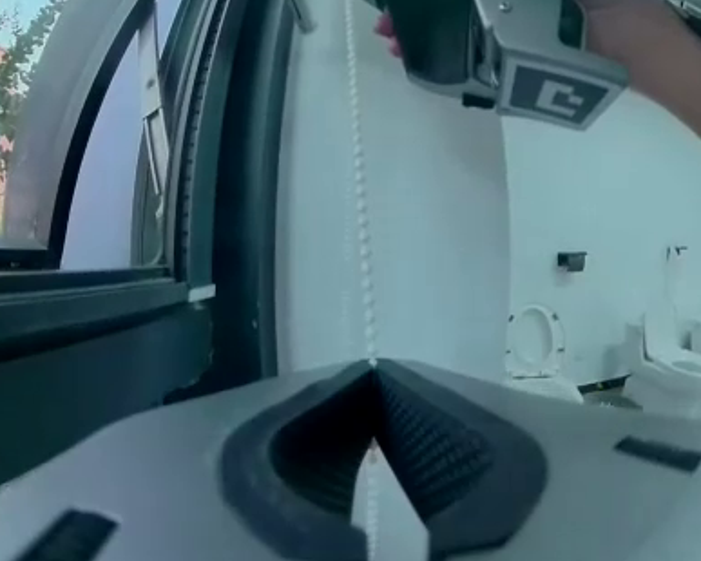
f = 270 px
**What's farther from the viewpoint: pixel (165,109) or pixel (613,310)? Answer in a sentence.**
Pixel (613,310), it's more distant.

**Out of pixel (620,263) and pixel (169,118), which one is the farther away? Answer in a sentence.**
It would be pixel (620,263).

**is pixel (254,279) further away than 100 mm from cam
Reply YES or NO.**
YES

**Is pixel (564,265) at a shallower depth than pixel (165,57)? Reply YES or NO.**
NO

